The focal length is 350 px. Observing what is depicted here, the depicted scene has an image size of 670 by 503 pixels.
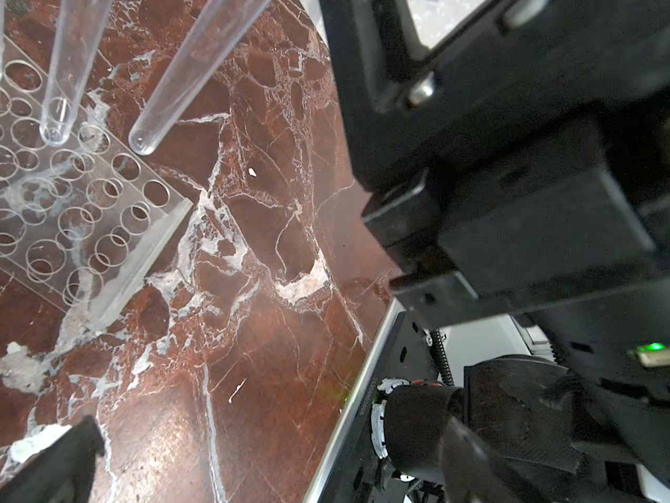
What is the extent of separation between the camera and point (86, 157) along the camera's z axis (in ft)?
0.582

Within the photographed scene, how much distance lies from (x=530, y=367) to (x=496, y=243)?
19.4cm

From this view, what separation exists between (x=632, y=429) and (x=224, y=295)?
19.2 cm

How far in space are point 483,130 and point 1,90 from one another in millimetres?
219

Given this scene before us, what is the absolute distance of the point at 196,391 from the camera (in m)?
0.201

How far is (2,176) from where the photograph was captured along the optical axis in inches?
5.71

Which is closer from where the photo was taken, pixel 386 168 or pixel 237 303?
pixel 386 168

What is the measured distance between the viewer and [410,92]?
84 millimetres

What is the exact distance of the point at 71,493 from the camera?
75mm

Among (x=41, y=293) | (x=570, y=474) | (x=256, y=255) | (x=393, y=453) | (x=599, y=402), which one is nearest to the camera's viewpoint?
(x=599, y=402)

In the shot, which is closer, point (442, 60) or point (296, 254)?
point (442, 60)

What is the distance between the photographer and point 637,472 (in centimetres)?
20.9

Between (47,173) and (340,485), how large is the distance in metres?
0.263

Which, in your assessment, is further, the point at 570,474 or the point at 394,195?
the point at 570,474

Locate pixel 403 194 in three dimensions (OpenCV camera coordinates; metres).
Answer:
(0.015, -0.012, 0.084)

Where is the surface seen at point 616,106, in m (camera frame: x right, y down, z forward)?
(0.047, -0.023, 0.070)

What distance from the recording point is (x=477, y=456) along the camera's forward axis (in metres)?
0.087

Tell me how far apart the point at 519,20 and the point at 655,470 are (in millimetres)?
134

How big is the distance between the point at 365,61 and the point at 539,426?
206 millimetres

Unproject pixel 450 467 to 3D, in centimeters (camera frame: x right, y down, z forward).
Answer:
(2.8, 5.1, 9.8)

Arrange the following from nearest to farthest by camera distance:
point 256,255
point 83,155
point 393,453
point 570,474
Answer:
point 83,155, point 570,474, point 256,255, point 393,453

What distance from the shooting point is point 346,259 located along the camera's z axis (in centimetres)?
33.4

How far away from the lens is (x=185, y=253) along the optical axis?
8.41 inches
